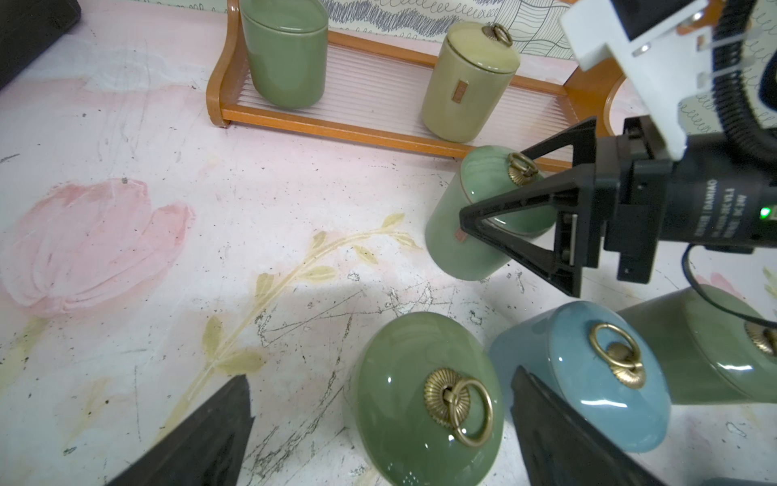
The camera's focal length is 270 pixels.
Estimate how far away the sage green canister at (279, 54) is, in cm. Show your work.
Physical span ~ 7.0 cm
Edge pixels: (248, 54), (326, 54)
Span in pixels = 326 - 248 = 78 px
Distance from the camera = focal length * physical span / span in pixels = 270 * 7.0 / 78 = 24.2 cm
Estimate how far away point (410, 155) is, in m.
0.320
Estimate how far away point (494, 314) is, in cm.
24.6
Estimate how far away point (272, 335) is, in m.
0.197
